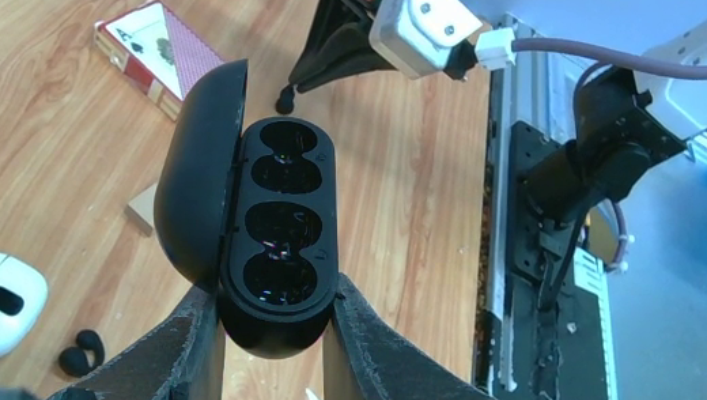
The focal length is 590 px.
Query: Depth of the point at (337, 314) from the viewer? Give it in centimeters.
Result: 11.5 cm
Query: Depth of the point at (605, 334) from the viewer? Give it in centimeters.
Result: 54.8 cm
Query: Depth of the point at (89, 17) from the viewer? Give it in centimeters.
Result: 43.9 cm
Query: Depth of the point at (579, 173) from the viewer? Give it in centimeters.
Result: 54.4 cm
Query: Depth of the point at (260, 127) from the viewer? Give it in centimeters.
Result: 14.4 cm
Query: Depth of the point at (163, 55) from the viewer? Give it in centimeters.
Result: 42.9 cm
